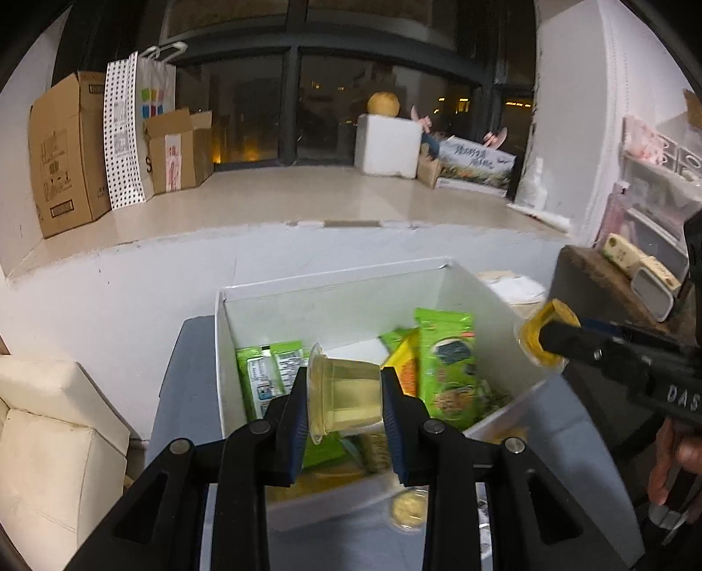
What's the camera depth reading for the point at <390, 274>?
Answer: 12.4 inches
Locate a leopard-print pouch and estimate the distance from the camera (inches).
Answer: Can't see any leopard-print pouch
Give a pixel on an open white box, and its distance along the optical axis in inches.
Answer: <494, 303>, 11.0 inches
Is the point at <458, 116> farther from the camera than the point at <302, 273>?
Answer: Yes
